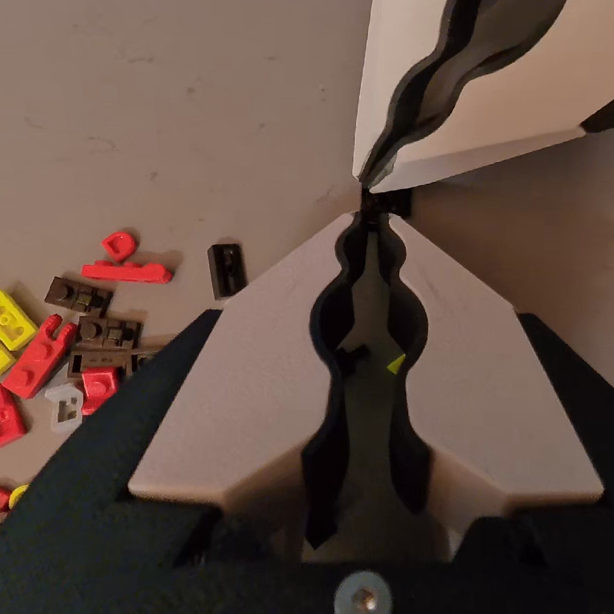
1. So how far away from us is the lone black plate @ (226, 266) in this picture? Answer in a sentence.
Looking through the camera, the lone black plate @ (226, 266) is about 150 mm away.
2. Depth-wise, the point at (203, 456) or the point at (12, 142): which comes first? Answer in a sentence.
Between the point at (12, 142) and the point at (203, 456), the nearer to the camera turns out to be the point at (203, 456).
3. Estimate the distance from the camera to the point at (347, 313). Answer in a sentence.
In this image, the depth of the point at (347, 313) is roughly 109 mm.
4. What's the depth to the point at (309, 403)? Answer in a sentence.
The point at (309, 403) sits 79 mm from the camera.
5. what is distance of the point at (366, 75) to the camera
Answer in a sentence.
As far as I can tell, the point at (366, 75) is 117 mm from the camera.
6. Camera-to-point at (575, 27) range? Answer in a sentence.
The distance between the lens and the point at (575, 27) is 80 mm.
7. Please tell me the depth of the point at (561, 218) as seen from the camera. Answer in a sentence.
The depth of the point at (561, 218) is 148 mm.
